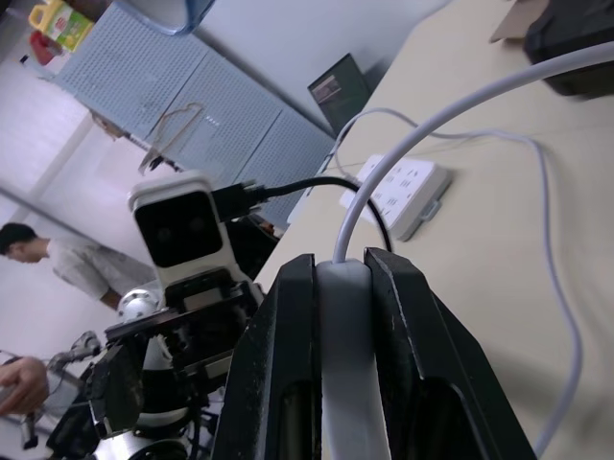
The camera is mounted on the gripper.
> How far off is the point at x=579, y=350 from whoever took this picture? Answer in a sentence.
From the lens, the point at x=579, y=350 is about 0.201 metres away.
> I need the actual distance from the point at x=534, y=134 to the point at x=404, y=171, not the on-screen one. Answer in a sentence.
The vector from the point at x=534, y=134 to the point at x=404, y=171 has a length of 0.136 metres.
> Which one is farther, camera-wise: the point at x=116, y=69 or the point at x=558, y=206? Answer in a sentence.
Checking the point at x=116, y=69 against the point at x=558, y=206, the farther from the camera turns out to be the point at x=116, y=69.
> Kindly provide the distance between the point at x=579, y=350 and the point at x=558, y=206. Answer in a sentence.
The point at x=558, y=206 lies at a distance from the point at x=579, y=350 of about 0.105 metres.
> Check whether the distance from the camera to the point at x=140, y=446 is below 0.6 metres.
yes
